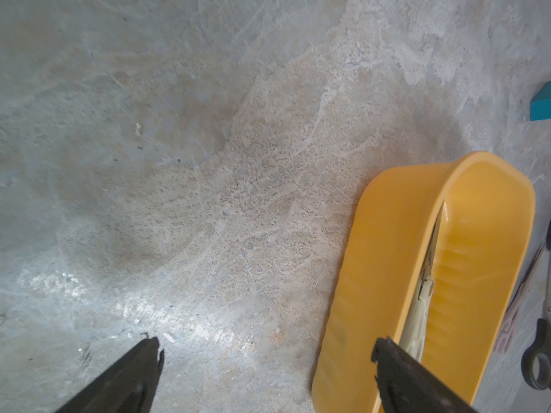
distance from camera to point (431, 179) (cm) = 13.9
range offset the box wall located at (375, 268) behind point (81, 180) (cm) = 5.1
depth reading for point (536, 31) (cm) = 27.3
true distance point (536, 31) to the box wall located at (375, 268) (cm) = 33.9
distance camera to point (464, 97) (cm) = 23.1
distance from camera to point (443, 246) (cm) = 24.4
